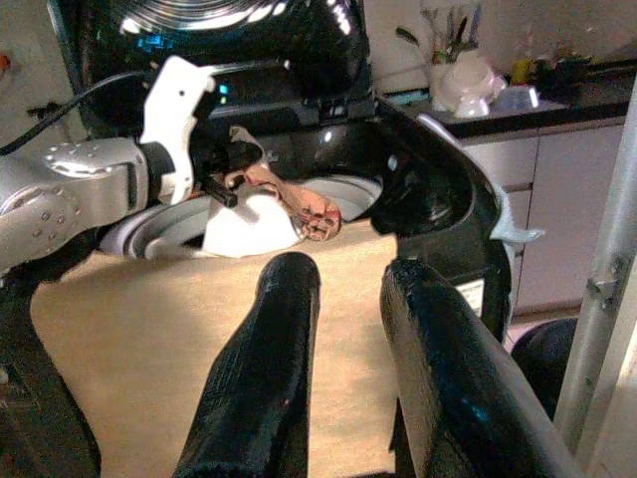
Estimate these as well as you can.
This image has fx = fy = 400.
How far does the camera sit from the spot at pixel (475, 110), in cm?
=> The depth is 95.5 cm.
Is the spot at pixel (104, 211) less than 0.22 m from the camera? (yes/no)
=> no
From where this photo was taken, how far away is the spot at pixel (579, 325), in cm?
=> About 37.6 cm from the camera.
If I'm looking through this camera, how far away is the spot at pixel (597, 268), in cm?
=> The camera is 34.7 cm from the spot at pixel (597, 268).
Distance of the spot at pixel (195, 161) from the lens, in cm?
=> Maybe 35.1 cm.
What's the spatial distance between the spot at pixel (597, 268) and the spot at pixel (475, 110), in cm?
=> The distance is about 70.2 cm.
